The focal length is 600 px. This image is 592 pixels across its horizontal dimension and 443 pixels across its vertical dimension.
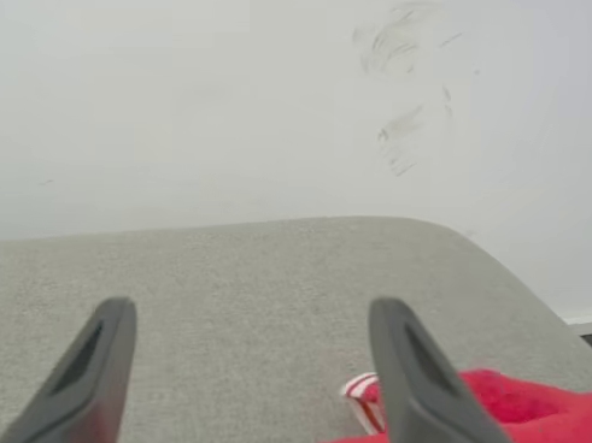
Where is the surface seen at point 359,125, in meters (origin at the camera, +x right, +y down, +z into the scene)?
(0.066, -0.100, 0.645)

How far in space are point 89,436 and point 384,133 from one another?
1.982 feet

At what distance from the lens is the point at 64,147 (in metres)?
0.574

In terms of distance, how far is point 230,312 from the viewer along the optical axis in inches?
14.08

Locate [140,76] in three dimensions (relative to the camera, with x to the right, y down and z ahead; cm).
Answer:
(-14.7, -13.7, 56.6)

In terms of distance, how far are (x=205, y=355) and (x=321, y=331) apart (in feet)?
0.234

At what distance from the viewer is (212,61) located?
0.578 m

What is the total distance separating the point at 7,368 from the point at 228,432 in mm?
124

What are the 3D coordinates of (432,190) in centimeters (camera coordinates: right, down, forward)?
(15.5, -3.4, 70.2)

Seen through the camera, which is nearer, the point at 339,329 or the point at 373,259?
the point at 339,329

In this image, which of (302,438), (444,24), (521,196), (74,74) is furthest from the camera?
(521,196)

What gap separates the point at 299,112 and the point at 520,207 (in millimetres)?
310

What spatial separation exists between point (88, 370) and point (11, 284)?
33.0 centimetres

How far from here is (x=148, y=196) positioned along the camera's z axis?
0.618 metres

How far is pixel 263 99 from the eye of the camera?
607 millimetres

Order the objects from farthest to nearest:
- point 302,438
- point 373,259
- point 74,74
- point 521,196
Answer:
point 521,196, point 74,74, point 373,259, point 302,438

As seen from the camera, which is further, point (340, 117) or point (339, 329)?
point (340, 117)

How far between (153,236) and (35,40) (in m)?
0.227

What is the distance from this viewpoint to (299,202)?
666mm

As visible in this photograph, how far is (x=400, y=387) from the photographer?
0.090 metres

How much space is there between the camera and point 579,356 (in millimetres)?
375

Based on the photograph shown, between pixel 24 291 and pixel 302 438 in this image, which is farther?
pixel 24 291

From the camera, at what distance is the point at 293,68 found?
1.971 feet
